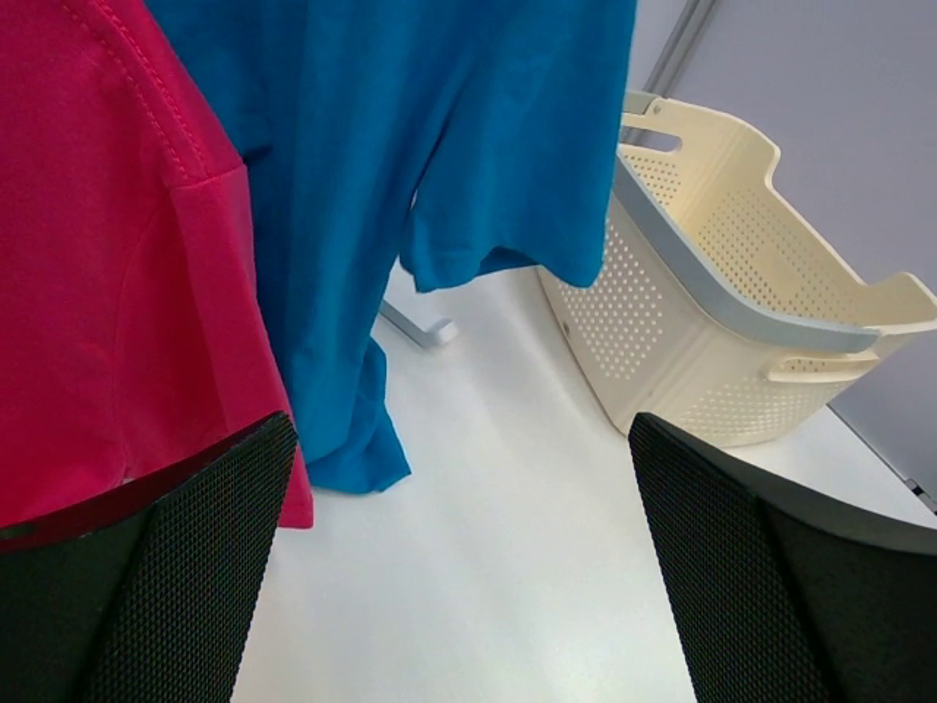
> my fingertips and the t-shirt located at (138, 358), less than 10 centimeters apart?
no
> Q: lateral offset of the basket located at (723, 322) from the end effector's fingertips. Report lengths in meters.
right 0.186
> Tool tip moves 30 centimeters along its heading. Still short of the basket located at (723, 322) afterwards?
no
